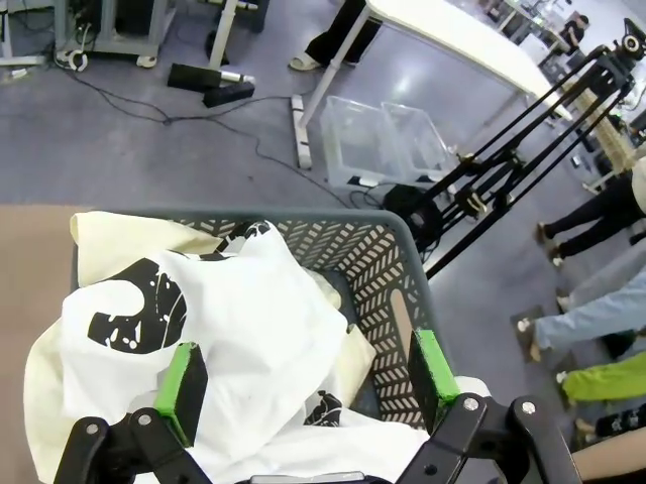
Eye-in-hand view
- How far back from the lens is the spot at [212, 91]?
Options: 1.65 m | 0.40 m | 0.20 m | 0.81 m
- 1.65 m
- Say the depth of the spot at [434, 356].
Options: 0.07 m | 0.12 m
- 0.12 m
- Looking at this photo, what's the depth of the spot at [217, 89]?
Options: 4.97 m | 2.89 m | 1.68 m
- 1.68 m
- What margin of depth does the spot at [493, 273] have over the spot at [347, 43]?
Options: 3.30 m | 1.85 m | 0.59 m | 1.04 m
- 0.59 m
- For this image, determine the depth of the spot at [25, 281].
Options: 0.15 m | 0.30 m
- 0.30 m
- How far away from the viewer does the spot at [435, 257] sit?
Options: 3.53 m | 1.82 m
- 1.82 m
